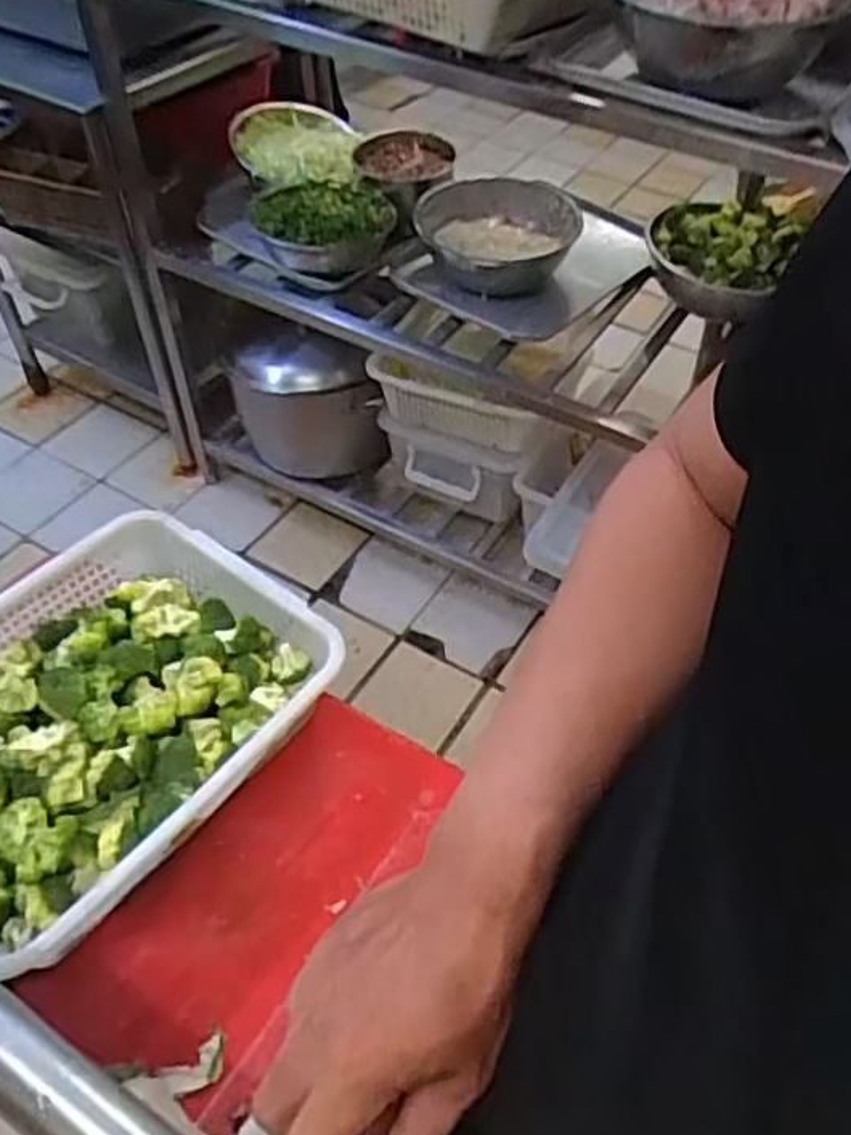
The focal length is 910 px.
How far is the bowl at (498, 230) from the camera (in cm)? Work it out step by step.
Endpoints: (414, 226), (583, 226)
Real span: about 27.4 cm
Span in the image = 583 - 414 = 169 px
Distance = focal length * real span / span in the image = 910 * 27.4 / 169 = 147.5 cm
